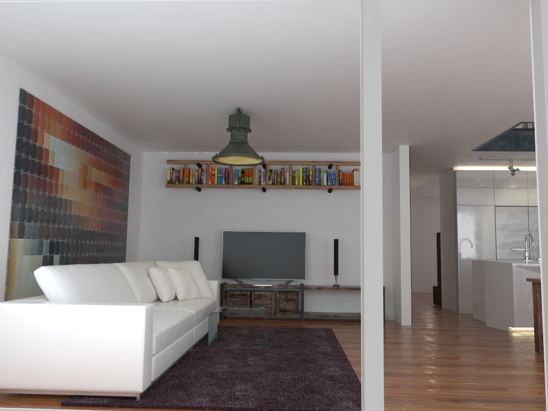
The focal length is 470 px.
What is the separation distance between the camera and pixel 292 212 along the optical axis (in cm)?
725

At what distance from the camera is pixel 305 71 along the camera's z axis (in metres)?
4.10

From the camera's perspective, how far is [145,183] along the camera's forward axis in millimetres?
7388

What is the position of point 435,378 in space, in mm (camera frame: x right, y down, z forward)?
(1253, 1340, 3686)

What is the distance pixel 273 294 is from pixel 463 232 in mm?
3554

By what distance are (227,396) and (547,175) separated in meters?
2.25

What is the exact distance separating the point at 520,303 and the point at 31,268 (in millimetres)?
5682

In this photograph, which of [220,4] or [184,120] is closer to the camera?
[220,4]

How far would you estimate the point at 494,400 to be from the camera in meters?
3.14

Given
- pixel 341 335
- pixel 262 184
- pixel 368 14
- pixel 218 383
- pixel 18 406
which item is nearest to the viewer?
pixel 368 14

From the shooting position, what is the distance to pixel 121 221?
256 inches

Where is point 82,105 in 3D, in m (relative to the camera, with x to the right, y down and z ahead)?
(-2.07, -1.08, 5.13)

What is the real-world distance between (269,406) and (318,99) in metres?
3.06

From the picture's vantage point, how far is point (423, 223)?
12677mm

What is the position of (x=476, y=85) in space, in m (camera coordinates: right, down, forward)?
(1.86, -1.10, 4.36)

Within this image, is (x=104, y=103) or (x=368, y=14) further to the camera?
(x=104, y=103)

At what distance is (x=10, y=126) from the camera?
3952mm

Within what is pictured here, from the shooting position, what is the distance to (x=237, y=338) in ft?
16.9

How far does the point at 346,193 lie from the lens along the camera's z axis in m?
7.25

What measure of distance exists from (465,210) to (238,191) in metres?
3.91

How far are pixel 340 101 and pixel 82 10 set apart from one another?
8.58 feet

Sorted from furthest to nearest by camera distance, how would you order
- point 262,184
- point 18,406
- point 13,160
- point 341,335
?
point 262,184 → point 341,335 → point 13,160 → point 18,406

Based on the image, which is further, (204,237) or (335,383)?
(204,237)
